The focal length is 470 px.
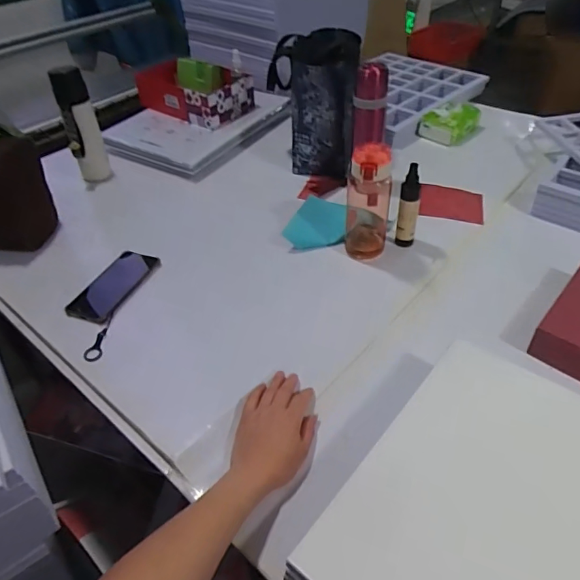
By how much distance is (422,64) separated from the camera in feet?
4.796

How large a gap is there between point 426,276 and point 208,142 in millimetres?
661

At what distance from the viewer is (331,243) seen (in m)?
0.887

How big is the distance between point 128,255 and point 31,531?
51.3cm

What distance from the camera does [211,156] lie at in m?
1.145

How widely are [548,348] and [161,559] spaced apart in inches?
21.86

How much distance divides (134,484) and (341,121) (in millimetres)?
972

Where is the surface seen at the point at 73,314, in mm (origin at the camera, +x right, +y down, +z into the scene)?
(-349, 39, 752)

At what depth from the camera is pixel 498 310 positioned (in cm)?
77.7

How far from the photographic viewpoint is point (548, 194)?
0.909m

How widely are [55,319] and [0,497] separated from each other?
1.578 feet

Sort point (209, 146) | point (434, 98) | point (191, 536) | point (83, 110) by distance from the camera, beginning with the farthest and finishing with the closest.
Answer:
1. point (434, 98)
2. point (209, 146)
3. point (83, 110)
4. point (191, 536)

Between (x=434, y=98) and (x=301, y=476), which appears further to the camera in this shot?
(x=434, y=98)

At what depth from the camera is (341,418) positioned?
61.8 centimetres

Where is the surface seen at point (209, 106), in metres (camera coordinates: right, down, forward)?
(-0.201, -0.461, 1.175)

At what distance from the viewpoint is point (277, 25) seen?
3.990 feet

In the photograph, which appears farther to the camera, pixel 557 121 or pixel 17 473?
pixel 557 121

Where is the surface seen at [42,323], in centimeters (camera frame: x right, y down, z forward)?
(-45.8, 6.2, 86.5)

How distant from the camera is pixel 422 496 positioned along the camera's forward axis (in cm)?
47.6

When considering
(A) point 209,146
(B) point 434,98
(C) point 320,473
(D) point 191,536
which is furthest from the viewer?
(B) point 434,98

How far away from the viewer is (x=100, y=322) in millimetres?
735

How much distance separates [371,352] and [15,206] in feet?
2.604

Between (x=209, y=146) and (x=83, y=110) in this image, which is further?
(x=209, y=146)
